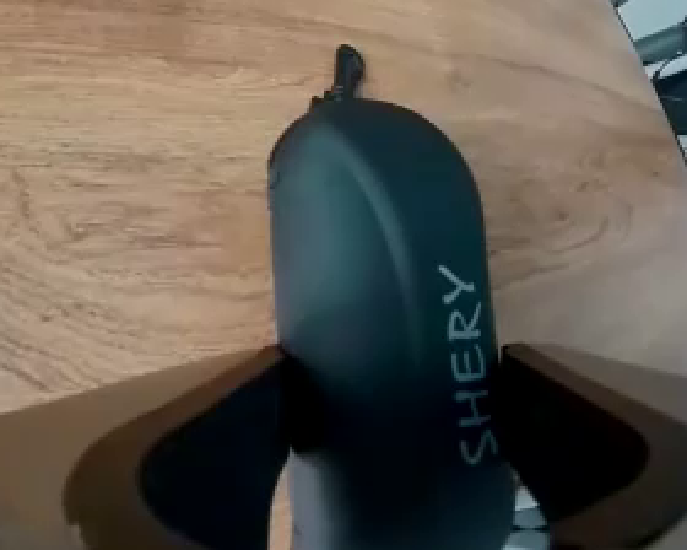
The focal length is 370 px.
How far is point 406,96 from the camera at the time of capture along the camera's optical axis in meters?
0.168

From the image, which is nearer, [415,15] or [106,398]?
[106,398]

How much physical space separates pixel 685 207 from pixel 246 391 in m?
0.511

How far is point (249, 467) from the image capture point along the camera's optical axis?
102 millimetres

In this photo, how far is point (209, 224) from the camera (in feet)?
0.405

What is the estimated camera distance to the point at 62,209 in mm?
104

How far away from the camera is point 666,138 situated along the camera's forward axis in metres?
0.360

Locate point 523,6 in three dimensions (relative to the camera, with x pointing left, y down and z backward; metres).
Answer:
(-0.159, -0.229, -0.243)

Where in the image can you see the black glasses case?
(369, 239)

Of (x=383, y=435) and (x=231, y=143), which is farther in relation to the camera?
(x=231, y=143)

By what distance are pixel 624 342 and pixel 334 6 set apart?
11.35 inches

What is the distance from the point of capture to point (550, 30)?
0.258 metres

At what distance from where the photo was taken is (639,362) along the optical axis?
235mm

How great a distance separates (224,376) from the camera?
10.2 centimetres

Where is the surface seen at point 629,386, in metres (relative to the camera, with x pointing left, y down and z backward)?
(-0.065, 0.030, -0.076)

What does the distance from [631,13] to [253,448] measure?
4012 millimetres

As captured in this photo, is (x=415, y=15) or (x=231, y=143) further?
(x=415, y=15)

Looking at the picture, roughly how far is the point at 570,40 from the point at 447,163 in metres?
0.315
